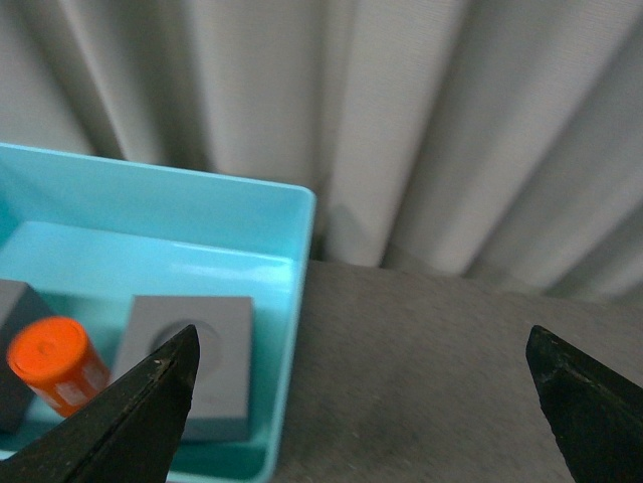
How big is the gap between the gripper tips and the box at [98, 231]? Tell me briefly. Answer: 410 millimetres away.
How far ahead of the fingertips, along the approach axis, is the orange cylinder? Tell me briefly. Answer: 118 millimetres from the fingertips.
am i left of the orange cylinder Answer: no
